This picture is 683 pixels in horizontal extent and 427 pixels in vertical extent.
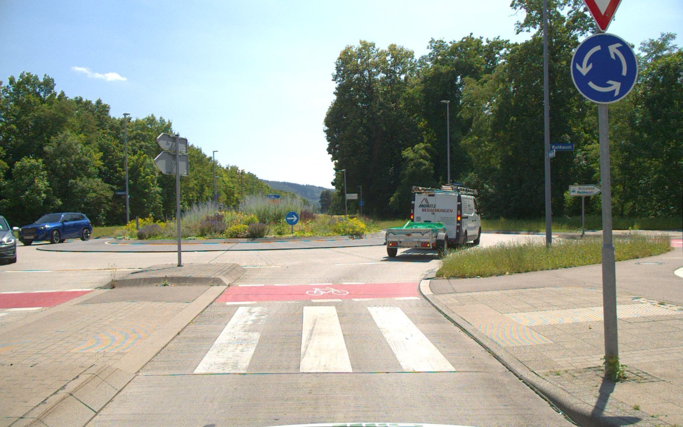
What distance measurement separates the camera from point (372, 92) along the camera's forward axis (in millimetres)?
73020

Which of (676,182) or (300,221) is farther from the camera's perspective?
(676,182)

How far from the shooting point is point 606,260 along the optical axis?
600 inches

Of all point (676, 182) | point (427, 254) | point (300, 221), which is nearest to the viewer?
point (427, 254)

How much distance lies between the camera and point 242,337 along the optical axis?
6943 mm

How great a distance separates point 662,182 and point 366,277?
35.6m

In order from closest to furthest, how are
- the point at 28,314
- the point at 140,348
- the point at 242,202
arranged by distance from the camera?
the point at 140,348, the point at 28,314, the point at 242,202

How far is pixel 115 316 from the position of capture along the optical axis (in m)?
8.03

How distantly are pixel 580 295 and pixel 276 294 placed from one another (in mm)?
5140

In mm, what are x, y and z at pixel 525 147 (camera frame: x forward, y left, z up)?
(46255, -14347, 4804)

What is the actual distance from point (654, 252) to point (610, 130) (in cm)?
3625

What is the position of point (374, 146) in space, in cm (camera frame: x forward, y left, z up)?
(7225, -338, 761)

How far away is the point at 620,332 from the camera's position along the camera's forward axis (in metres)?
6.53

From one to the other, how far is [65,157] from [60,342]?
58.1m

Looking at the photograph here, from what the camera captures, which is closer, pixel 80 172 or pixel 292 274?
pixel 292 274

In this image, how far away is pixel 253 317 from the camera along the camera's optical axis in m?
8.13

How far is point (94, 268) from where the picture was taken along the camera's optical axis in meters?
15.7

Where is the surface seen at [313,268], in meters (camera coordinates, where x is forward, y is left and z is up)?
(14.59, 0.86, -1.42)

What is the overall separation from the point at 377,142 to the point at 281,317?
216ft

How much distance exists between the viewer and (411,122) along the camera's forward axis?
230 feet

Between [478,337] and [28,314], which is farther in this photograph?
[28,314]

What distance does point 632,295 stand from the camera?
8.88m

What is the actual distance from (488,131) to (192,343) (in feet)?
151
